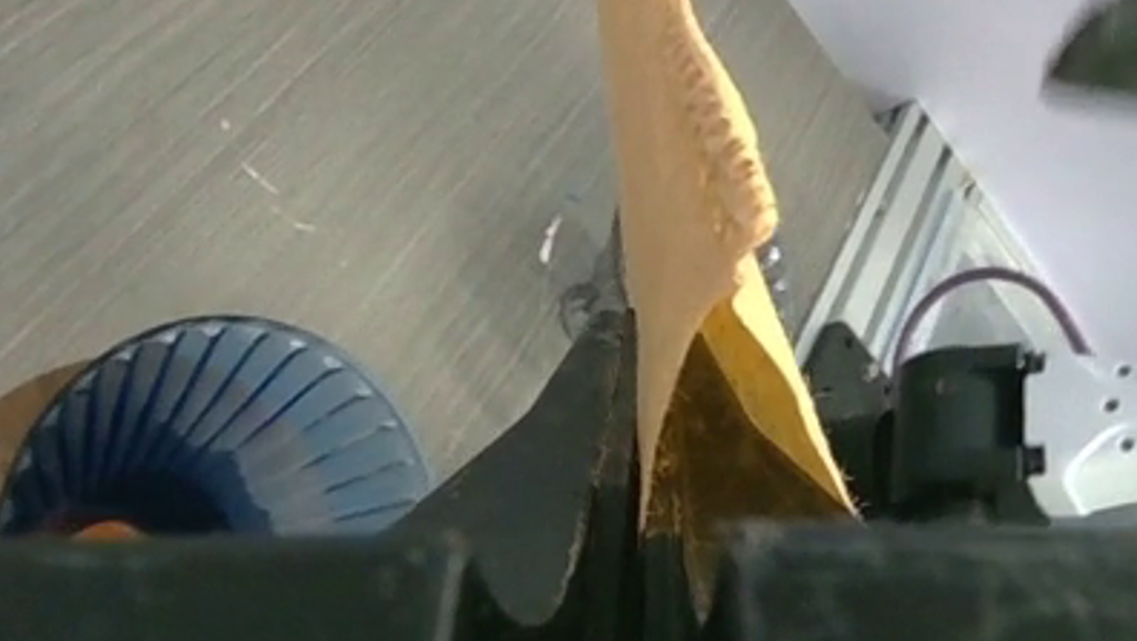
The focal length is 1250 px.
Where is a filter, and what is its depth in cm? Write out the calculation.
Position in the image: (222, 432)
Edges: (35, 427), (405, 424)
Apparent span = √((405 − 35)² + (427 − 424)²) = 370 px
True span ≈ 7.8 cm
Distance from the camera = focal length × true span / apparent span = 1250 × 7.8 / 370 = 26.4 cm
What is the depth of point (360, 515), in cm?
28.8
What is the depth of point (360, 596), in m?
0.03
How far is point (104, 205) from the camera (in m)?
0.45
